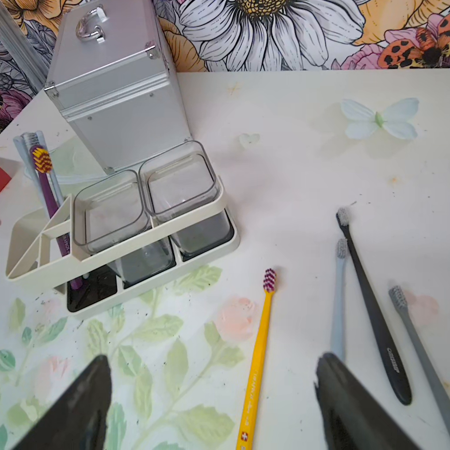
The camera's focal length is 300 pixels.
The fingertips would come level with the yellow toothbrush at (x=269, y=283) after a forward move of 18.7 cm.
The left-right offset of the black toothbrush at (x=387, y=347) with respect to the end effector is 15.8 cm to the right.
With the gripper as reference, the yellow toothbrush at (x=269, y=283) sits to the right.
